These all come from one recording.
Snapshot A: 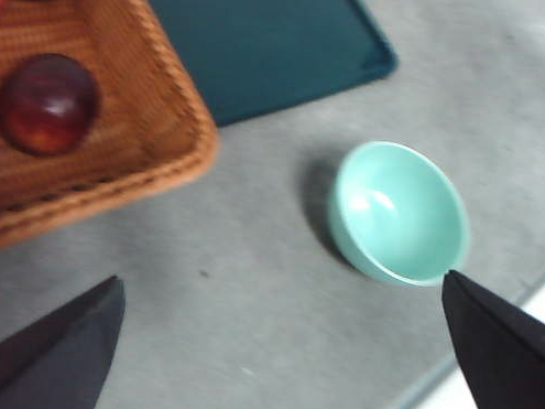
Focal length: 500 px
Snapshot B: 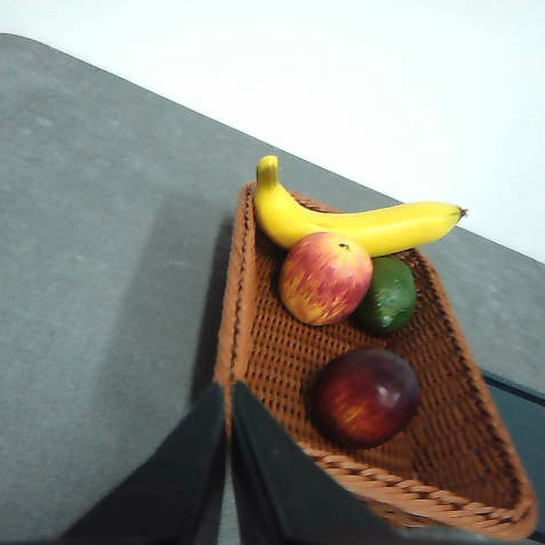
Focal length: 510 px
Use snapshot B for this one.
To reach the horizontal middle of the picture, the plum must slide left.
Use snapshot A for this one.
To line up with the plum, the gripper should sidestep left.
